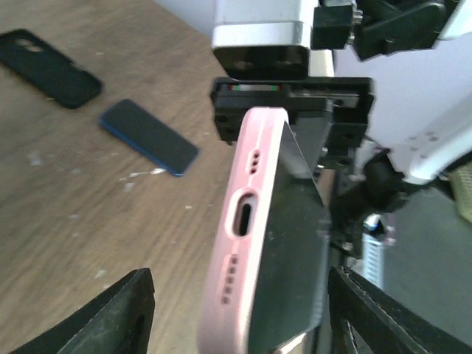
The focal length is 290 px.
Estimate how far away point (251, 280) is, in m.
0.065
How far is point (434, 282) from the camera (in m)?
0.575
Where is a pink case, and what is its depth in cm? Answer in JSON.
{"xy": [230, 287], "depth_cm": 6.5}
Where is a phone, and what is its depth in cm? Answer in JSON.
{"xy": [125, 119], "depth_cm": 43.6}
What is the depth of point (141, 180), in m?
0.403
